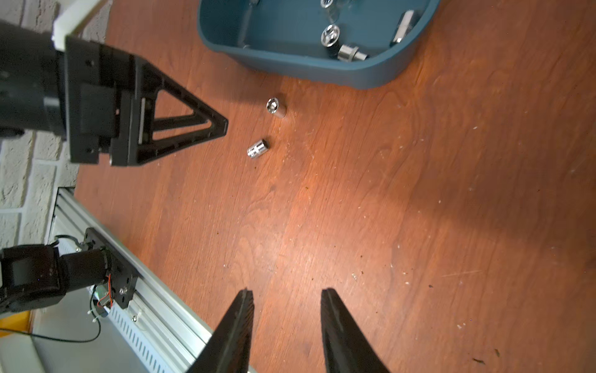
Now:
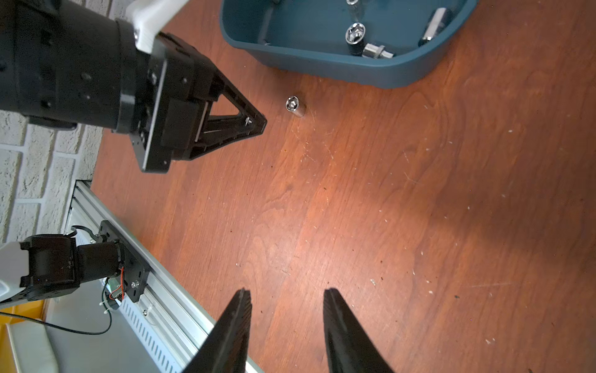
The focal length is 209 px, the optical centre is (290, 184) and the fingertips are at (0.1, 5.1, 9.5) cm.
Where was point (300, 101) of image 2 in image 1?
[280, 102]
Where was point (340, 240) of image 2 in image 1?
[323, 238]
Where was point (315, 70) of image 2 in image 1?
[293, 72]
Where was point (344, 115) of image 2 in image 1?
[323, 115]
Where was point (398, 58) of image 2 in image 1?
[370, 61]
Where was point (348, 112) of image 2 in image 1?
[327, 113]
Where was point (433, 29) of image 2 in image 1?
[403, 31]
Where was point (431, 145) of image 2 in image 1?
[404, 143]
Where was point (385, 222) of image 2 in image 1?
[364, 218]
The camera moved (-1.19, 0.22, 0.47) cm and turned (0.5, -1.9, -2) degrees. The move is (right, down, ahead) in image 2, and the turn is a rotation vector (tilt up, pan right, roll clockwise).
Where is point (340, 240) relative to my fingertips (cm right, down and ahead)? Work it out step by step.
In image 1: (323, 238)
Lens distortion: small
Corrected for the turn = (323, 238) rotated by (-0.5, 1.9, 2) degrees = (328, 242)
Parallax in x = 328 - 340 = -12 px
Pixels from centre = 328 - 290 = 38 px
Depth = (focal length * move right - pixels from centre * move ahead) / parallax = (209 * (-1.19) - 38 * 0.47) / (-12) = (-248.71 - 17.86) / (-12) = -266.57 / (-12) = 22.2 cm
Right of the camera: about 5.4 cm
Down from the camera: about 5.6 cm
From the fingertips = (right, down, depth) - fingertips = (5.4, 5.6, 22.2) - (0.1, 5.1, 9.5) = (5.3, 0.5, 12.7) cm
Between the fingers? no
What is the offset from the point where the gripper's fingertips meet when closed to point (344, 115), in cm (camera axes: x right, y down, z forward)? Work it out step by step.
In image 1: (323, 115)
Lens distortion: small
Corrected for the turn = (323, 115) rotated by (-0.5, 1.9, 2) degrees = (332, 118)
Parallax in x = 332 - 344 = -12 px
Pixels from centre = 332 - 290 = 42 px
Depth = (focal length * move right - pixels from centre * move ahead) / parallax = (209 * (-1.19) - 42 * 0.47) / (-12) = (-248.71 - 19.74) / (-12) = -268.45 / (-12) = 22.4 cm
Right of the camera: about 5.8 cm
Down from the camera: about -6.9 cm
From the fingertips = (right, down, depth) - fingertips = (5.8, -6.9, 22.4) - (0.1, 5.1, 9.5) = (5.7, -12.0, 12.9) cm
Between the fingers? no
